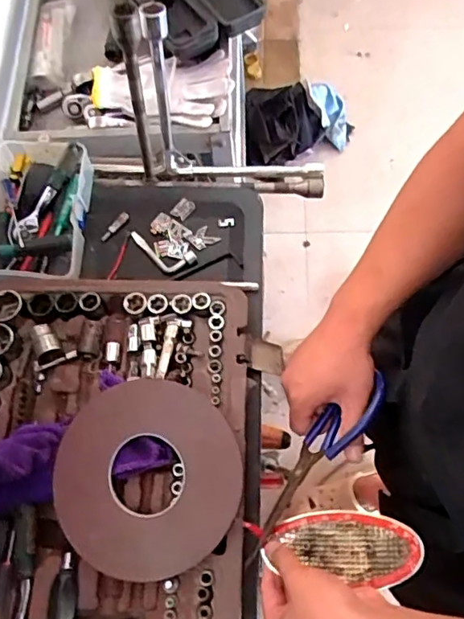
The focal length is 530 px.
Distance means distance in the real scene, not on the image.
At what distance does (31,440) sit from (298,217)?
3.769 feet

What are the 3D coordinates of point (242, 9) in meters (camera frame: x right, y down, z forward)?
(0.017, -0.475, 0.849)

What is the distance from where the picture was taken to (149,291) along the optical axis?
24.82 inches

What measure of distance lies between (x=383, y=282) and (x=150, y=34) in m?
0.401

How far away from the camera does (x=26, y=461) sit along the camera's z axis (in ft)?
1.710

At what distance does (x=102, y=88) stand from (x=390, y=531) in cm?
73.1

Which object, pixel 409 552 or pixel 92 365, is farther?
pixel 92 365

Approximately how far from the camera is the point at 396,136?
169.4 cm

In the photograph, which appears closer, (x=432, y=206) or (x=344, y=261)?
(x=432, y=206)

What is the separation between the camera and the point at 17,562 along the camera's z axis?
51.5 cm

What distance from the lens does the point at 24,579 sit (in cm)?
51.2

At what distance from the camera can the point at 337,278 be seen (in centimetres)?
147.7

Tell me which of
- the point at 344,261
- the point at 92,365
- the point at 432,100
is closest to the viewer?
the point at 92,365

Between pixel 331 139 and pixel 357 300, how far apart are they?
124.1 centimetres

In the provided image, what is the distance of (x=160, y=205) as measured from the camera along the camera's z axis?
73.6cm

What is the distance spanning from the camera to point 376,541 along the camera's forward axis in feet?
1.559

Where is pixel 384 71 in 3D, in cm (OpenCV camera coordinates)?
(49.8, -77.3, 174.1)

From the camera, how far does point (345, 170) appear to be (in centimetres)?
162.4

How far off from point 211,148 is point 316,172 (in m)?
0.172

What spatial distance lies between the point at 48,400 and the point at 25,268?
17.8 cm

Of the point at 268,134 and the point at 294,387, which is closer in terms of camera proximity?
the point at 294,387

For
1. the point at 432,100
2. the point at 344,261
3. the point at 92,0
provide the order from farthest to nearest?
the point at 432,100, the point at 344,261, the point at 92,0

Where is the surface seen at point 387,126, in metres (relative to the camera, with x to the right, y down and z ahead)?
(0.494, -0.581, 1.699)
